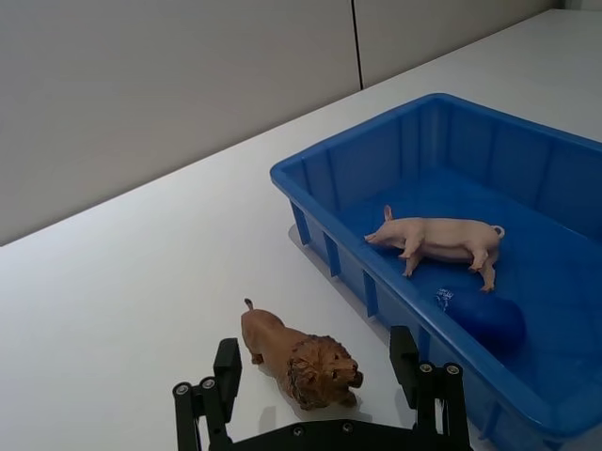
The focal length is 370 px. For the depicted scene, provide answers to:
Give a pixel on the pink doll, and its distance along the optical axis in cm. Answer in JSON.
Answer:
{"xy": [436, 239], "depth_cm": 25.4}

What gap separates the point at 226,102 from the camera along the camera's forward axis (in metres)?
0.470

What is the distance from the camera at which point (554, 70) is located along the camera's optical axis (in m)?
0.478

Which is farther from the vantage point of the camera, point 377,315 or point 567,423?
point 377,315

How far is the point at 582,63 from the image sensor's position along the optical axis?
47.8cm

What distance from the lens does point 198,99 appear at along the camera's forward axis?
451 mm

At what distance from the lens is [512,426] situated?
0.511ft

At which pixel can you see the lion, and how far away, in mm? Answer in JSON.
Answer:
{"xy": [300, 362], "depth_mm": 164}

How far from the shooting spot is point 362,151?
0.315 metres

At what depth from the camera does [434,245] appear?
255 mm

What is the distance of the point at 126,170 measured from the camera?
44.5 centimetres

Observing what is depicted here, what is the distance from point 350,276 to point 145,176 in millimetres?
319

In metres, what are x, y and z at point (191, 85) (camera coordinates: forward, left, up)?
(0.439, 0.132, 0.161)

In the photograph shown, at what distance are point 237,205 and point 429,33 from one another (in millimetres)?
430

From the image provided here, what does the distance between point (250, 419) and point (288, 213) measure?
0.190 metres

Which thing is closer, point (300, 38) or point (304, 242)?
point (304, 242)

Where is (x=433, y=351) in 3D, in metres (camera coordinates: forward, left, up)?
(0.187, -0.066, -0.067)

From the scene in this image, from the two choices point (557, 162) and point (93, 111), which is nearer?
point (557, 162)

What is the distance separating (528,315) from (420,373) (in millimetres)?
117
